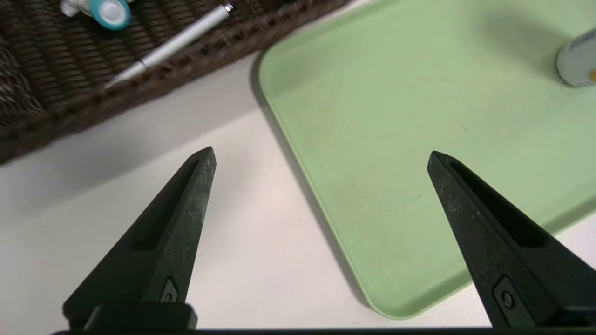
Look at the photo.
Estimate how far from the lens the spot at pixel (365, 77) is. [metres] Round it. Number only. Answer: 0.28
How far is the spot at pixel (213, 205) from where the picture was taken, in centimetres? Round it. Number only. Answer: 26
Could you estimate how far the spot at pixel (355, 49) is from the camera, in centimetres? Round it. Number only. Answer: 28
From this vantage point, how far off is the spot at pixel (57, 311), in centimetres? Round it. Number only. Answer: 25
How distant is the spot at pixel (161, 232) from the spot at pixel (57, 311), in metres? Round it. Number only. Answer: 0.25
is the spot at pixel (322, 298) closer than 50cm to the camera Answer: yes
